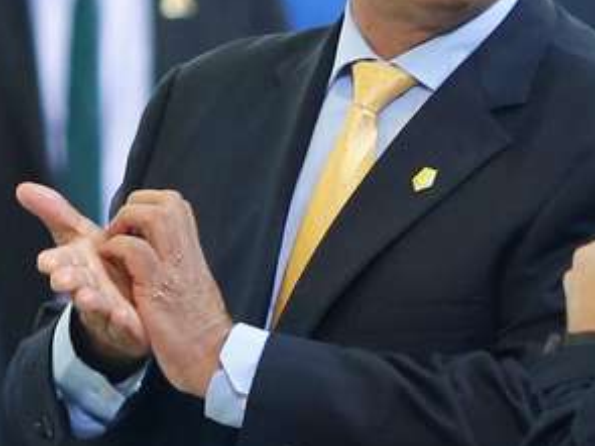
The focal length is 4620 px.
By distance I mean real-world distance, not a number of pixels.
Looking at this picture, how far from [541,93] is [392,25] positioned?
30cm

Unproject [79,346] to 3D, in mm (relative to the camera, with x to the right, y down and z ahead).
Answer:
(-253, 143, 5389)

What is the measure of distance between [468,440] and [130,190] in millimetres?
911

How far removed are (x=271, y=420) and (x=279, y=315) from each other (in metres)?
0.27

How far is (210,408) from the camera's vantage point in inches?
202

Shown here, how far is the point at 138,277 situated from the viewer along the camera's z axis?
5.14 m

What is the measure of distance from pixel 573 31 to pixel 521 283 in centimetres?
54

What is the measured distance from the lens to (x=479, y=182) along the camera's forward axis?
522cm

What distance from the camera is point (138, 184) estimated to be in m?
5.77

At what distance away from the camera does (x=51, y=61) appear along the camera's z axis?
10.4 meters

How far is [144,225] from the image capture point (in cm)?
516

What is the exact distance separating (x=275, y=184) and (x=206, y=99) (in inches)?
12.3

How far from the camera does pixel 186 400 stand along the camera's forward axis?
18.0 feet

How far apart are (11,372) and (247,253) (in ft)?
1.38

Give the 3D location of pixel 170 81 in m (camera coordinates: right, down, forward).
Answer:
(-0.16, -0.18, 5.87)

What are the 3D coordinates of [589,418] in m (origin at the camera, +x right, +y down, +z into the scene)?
(0.29, 0.19, 4.56)

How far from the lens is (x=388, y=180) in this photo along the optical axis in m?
5.28

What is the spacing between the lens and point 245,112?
5697mm
